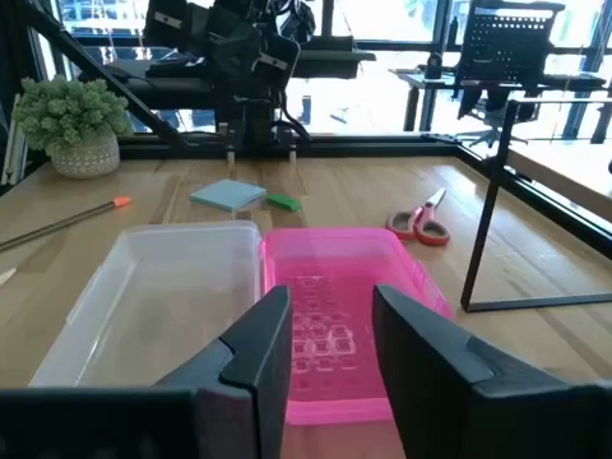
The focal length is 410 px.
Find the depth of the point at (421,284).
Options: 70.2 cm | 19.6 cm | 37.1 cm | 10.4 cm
37.1 cm
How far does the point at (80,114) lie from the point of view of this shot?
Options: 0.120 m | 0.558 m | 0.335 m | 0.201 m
0.558 m
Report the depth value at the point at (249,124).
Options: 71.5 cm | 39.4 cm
71.5 cm
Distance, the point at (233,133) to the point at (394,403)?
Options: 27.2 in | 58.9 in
27.2 in
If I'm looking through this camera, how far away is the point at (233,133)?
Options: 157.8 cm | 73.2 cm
73.2 cm
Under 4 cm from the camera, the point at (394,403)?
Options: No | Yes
No
